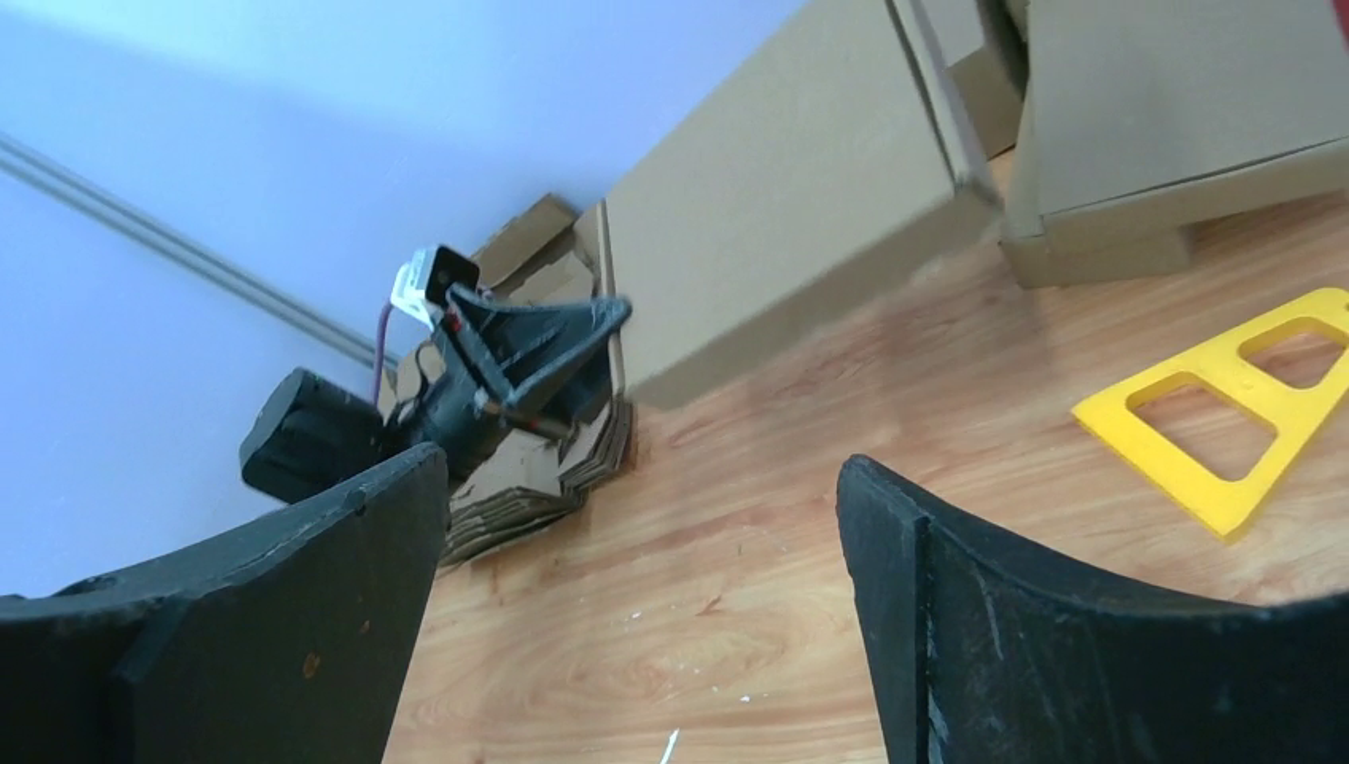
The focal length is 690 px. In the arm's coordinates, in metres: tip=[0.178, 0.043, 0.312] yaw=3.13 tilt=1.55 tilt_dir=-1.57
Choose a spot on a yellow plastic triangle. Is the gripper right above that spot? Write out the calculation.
Yellow plastic triangle: at (1295, 409)
Going straight down, the gripper lands at: (1048, 710)
Error right in the picture ≈ 0.149 m
Error up in the picture ≈ 0.106 m
Picture right, in the arm's axes = (cos(yaw), sin(yaw)) = (cos(3.13), sin(3.13)) = (-1.000, 0.012)
Picture up, in the arm's axes = (-sin(yaw), cos(yaw)) = (-0.012, -1.000)
Move = error right × picture right + error up × picture up = 0.149 × (-1.000, 0.012) + 0.106 × (-0.012, -1.000) = (-0.150, -0.104) m
Target = tip + move = (0.178, 0.043) + (-0.150, -0.104) = (0.028, -0.061) m
Length of the move = √((-0.150)² + (-0.104)²) = 0.183 m
Lined up (within 0.02 m)? 0.183 ≥ 0.02, so no
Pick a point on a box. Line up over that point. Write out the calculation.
Box: at (812, 187)
Going straight down, the gripper lands at: (1048, 710)
Error right in the picture ≈ 0.021 m (measured parallel to the ground, though from here the point appears left of the landing spot)
Error up in the picture ≈ 0.162 m
Picture right, in the arm's axes = (cos(yaw), sin(yaw)) = (cos(3.13), sin(3.13)) = (-1.000, 0.012)
Picture up, in the arm's axes = (-sin(yaw), cos(yaw)) = (-0.012, -1.000)
Move = error right × picture right + error up × picture up = 0.021 × (-1.000, 0.012) + 0.162 × (-0.012, -1.000) = (-0.023, -0.162) m
Target = tip + move = (0.178, 0.043) + (-0.023, -0.162) = (0.155, -0.119) m
Length of the move = √((-0.023)² + (-0.162)²) = 0.164 m
Already lined up (within 0.02 m)? 0.164 ≥ 0.02, so no
